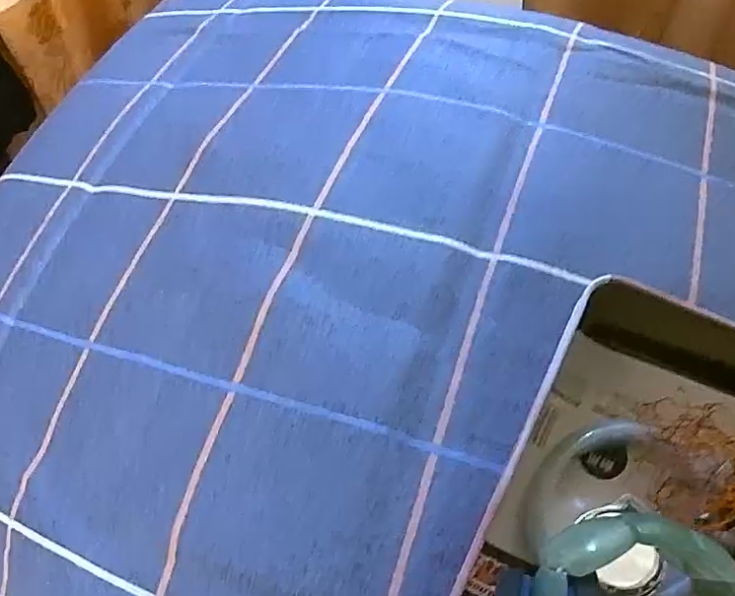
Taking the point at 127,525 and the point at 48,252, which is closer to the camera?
the point at 127,525

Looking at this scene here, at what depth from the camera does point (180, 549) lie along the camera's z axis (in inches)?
8.51

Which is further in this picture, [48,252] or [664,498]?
[48,252]

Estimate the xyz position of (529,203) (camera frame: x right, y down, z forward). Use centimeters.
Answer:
(7.5, -4.7, 28.1)

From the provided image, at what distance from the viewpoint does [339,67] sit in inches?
14.17

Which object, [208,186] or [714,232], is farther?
[208,186]

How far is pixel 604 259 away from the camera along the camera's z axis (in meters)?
0.26

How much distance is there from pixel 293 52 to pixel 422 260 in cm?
20.0

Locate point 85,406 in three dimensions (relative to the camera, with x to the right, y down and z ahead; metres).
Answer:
(-0.134, 0.042, 0.259)

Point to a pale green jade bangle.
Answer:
(720, 591)

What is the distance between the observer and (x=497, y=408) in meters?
0.23

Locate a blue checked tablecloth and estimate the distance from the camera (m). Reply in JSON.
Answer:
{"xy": [258, 343], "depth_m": 0.260}

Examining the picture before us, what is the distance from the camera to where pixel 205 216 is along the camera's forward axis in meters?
0.31

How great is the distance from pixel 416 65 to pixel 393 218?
122 mm

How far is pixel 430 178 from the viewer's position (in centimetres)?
29.7

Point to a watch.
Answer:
(626, 570)

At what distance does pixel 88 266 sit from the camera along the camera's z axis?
12.05 inches

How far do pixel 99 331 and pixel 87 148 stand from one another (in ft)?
0.50

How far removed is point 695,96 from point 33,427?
0.40 meters

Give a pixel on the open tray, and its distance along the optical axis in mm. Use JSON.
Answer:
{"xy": [691, 330], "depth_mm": 201}

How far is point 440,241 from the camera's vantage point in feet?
0.90
